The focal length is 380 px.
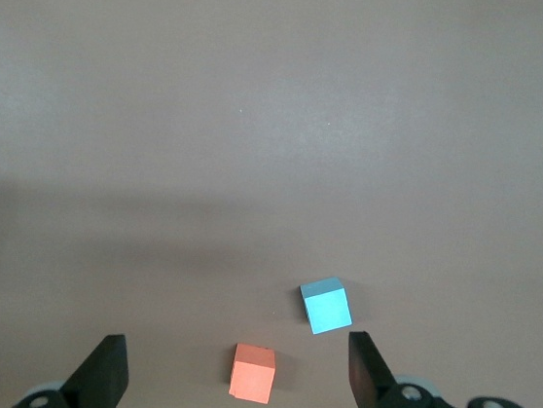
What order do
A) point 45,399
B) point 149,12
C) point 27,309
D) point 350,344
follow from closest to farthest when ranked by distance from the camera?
point 45,399 → point 350,344 → point 149,12 → point 27,309

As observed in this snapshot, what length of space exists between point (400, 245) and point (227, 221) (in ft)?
0.922

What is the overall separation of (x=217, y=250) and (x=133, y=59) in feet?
1.042

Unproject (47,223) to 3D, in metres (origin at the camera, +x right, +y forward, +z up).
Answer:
(-0.353, 0.582, -0.031)

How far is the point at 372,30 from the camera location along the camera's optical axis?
22.28 inches

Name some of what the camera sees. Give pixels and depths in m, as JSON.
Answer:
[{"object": "orange block", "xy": [253, 374], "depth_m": 0.572}]

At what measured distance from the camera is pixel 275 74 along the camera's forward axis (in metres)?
0.568

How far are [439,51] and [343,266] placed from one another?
1.195ft

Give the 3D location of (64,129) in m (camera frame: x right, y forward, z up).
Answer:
(-0.316, 0.565, 0.113)

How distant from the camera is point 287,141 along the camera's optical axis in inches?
22.92

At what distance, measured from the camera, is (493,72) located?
0.582 m

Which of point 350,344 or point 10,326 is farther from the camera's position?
point 10,326

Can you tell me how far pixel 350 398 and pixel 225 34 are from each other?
62.5 cm

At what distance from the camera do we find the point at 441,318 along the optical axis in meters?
0.631

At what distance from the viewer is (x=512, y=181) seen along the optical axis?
60.5 centimetres

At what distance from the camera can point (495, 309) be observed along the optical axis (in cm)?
63.3

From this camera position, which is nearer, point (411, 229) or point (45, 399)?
point (45, 399)

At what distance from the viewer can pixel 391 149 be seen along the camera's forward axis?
1.937 ft
